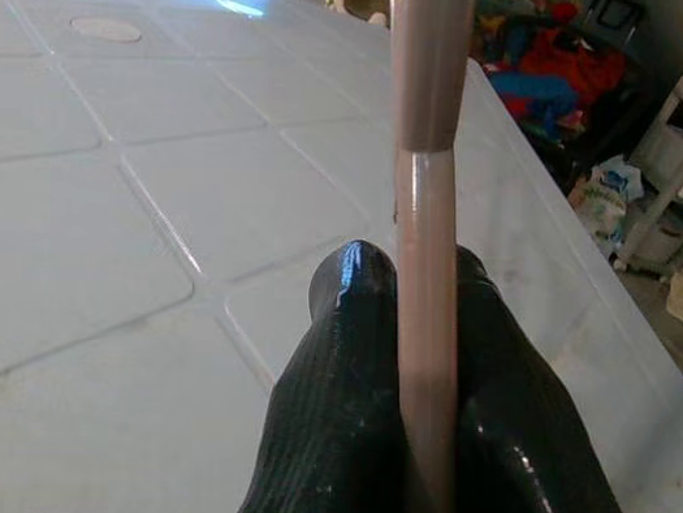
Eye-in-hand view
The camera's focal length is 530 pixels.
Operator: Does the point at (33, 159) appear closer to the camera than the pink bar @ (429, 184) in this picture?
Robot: No.
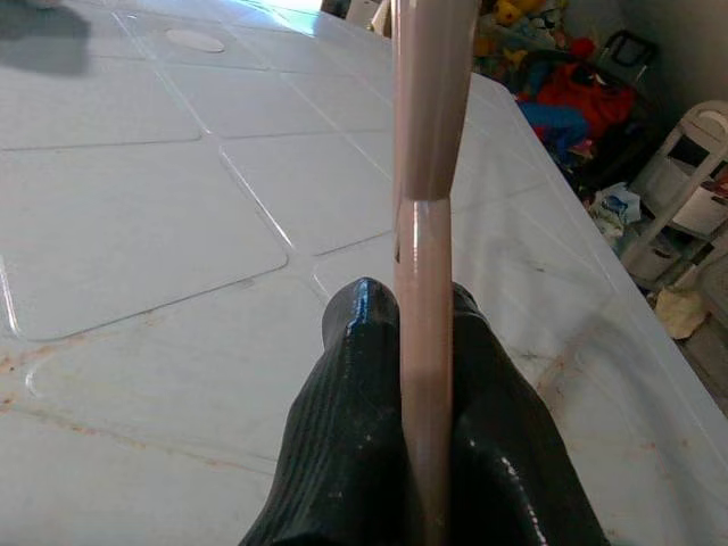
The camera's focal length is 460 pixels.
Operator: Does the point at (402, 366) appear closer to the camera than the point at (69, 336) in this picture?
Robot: Yes.
